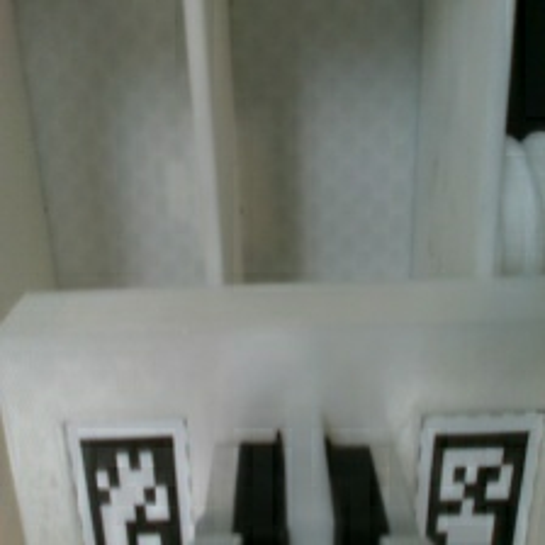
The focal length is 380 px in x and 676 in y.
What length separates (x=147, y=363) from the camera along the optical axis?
0.222 feet

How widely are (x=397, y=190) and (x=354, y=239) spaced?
16 millimetres

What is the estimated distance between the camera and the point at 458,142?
92 mm

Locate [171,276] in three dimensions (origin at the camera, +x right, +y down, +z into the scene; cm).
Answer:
(-3.6, 0.2, 13.3)

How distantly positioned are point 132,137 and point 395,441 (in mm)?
96

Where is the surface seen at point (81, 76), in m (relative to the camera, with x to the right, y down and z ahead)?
(-0.061, -0.034, 0.120)

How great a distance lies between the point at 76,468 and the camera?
0.071 metres

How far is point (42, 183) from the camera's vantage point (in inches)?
5.02

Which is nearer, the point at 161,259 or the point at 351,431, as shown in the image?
the point at 351,431

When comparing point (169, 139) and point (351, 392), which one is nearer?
point (351, 392)

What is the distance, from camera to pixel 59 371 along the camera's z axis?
2.65 inches

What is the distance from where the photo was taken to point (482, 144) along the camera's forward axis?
8.0 cm

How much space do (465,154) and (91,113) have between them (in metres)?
0.108

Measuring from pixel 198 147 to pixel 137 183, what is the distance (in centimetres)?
5.2

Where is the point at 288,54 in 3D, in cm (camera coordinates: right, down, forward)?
(0.4, -3.7, 11.7)

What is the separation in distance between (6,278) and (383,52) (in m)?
0.120

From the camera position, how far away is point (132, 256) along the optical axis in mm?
132

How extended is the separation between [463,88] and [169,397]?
0.245 feet

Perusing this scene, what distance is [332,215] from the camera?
0.126 meters

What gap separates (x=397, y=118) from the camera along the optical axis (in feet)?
0.395
